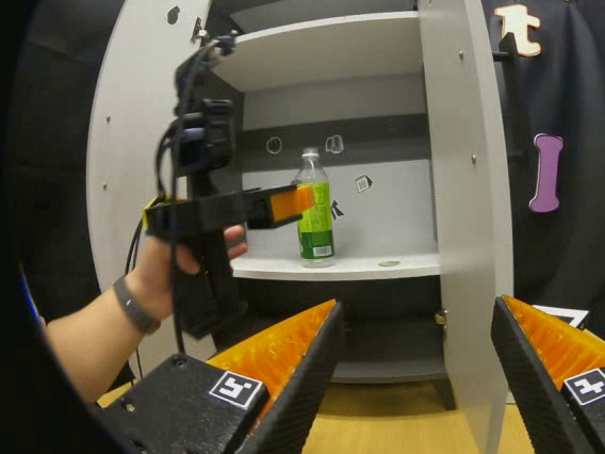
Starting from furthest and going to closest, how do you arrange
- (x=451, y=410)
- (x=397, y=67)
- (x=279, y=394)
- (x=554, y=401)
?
(x=397, y=67) → (x=451, y=410) → (x=279, y=394) → (x=554, y=401)

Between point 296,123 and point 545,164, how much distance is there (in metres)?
0.760

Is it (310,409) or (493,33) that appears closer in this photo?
(310,409)

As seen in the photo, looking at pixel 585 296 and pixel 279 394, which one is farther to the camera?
pixel 585 296

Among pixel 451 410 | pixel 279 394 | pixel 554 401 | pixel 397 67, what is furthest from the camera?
pixel 397 67

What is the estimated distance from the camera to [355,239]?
2.459 ft

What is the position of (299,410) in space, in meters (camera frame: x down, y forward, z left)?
(0.069, 0.089, 0.008)

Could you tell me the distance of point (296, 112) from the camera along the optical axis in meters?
0.745

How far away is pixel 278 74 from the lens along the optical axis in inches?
26.27

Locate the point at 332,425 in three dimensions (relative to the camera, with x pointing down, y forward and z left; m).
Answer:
(0.403, 0.461, -0.010)

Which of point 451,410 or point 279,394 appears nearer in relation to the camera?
point 279,394

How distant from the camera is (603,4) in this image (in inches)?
17.62

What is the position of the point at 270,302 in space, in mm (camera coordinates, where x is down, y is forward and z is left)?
(224, 834, 98)

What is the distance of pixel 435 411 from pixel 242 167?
0.750 metres

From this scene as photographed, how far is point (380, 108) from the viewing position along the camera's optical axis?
680mm

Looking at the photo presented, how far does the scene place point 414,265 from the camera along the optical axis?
47.1cm

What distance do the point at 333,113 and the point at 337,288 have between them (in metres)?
0.469

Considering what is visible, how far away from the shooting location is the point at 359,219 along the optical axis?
2.421 feet

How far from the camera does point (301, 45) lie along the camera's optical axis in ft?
1.715

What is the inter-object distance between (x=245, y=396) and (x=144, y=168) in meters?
0.494

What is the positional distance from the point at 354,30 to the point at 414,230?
1.647ft

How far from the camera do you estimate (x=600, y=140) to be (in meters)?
0.676

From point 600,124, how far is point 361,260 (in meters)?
0.968
